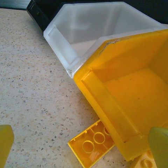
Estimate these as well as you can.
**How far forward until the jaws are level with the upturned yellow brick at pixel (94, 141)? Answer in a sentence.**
In the gripper's forward direction, the gap from the tips to the upturned yellow brick at pixel (94, 141) measures 34 mm.

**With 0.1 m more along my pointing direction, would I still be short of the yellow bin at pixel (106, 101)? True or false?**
False.

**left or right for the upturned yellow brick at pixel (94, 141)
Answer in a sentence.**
Compared with the jaws, the upturned yellow brick at pixel (94, 141) is off to the right.

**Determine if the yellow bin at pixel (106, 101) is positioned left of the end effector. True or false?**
False.

